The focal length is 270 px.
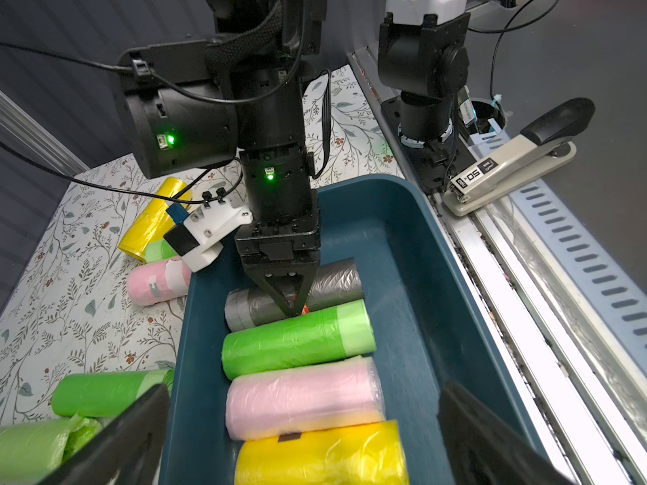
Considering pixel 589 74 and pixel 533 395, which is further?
pixel 589 74

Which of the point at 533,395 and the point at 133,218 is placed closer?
the point at 533,395

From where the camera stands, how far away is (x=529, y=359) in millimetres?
247

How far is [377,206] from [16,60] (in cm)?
74.0

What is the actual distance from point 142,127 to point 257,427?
8.55 inches

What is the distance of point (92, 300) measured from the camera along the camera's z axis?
39.2cm

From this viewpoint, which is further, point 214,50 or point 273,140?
point 273,140

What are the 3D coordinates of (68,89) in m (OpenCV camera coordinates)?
(-0.544, -0.304, 0.533)

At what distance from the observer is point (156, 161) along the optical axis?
0.484 feet

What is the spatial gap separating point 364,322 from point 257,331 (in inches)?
4.11

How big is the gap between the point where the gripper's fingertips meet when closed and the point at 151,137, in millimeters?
144

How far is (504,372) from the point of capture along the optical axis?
181mm

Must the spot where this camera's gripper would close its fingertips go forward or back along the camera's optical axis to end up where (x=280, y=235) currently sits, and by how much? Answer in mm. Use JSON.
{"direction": "forward", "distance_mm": 114}

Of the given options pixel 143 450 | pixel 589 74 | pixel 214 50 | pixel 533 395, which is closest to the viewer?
pixel 143 450

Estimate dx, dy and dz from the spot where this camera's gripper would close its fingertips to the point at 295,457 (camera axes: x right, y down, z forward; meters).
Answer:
(-0.014, 0.099, 0.106)

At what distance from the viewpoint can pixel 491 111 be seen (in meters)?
0.40

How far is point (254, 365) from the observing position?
0.25 metres

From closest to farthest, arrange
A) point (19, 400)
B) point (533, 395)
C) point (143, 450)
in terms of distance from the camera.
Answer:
point (143, 450)
point (533, 395)
point (19, 400)

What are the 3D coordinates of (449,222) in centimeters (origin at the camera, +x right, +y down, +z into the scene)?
(14.5, -2.2, 33.0)

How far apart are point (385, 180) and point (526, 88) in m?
0.29

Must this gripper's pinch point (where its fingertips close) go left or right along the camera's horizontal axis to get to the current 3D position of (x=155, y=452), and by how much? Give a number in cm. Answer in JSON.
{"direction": "left", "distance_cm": 4.6}

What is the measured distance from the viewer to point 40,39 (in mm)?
466

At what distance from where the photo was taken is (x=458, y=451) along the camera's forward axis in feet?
0.29

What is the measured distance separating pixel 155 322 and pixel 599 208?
520 millimetres

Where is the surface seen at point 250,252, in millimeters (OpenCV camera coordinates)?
(-59, 8, 211)

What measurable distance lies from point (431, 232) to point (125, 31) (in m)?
0.65

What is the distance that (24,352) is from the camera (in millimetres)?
371
